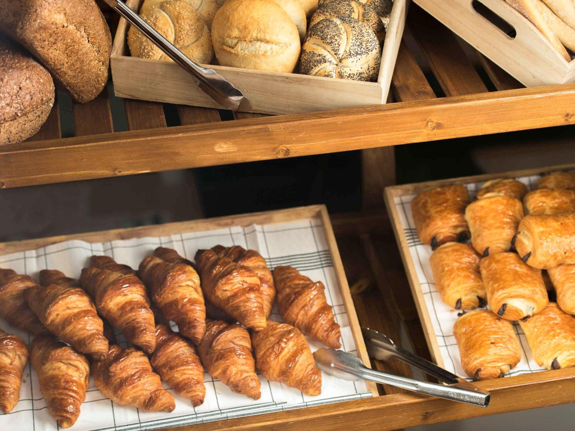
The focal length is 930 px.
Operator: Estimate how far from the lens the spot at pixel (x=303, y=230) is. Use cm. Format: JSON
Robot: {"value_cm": 140}
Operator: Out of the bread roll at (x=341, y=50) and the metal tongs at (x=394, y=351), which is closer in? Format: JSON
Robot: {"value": "bread roll"}
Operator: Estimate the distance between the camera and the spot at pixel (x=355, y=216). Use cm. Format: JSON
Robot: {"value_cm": 150}
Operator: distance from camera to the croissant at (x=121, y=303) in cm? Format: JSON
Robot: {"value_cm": 121}
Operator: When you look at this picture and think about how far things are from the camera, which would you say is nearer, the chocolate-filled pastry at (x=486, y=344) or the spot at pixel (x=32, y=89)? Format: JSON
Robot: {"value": "spot at pixel (x=32, y=89)"}
